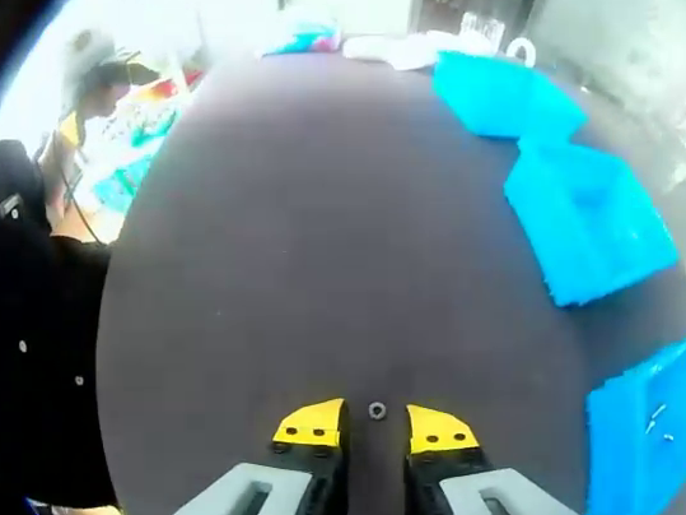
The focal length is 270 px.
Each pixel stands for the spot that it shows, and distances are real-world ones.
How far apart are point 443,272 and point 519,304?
0.181 feet

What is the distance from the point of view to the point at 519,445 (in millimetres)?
100

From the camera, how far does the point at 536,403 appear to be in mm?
110

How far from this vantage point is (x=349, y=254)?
164 millimetres

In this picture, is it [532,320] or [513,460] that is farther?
[532,320]

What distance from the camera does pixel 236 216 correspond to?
0.184m

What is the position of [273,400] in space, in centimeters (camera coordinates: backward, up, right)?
(-12.5, -7.4, -3.9)

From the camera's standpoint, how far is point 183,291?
0.520 ft

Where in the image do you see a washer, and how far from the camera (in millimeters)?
(377, 409), 121 millimeters

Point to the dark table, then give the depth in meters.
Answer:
[317, 218], 0.178 meters

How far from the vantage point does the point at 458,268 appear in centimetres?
15.5

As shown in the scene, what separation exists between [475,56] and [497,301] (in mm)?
304

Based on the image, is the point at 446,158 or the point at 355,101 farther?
the point at 355,101

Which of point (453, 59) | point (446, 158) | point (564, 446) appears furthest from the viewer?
point (453, 59)

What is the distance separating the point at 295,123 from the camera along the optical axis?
0.236 meters

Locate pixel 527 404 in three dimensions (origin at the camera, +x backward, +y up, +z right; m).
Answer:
(-0.111, -0.084, 0.104)

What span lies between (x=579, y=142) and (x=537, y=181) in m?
0.243

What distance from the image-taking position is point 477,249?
161 millimetres

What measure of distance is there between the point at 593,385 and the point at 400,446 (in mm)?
142

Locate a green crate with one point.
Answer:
(127,171)
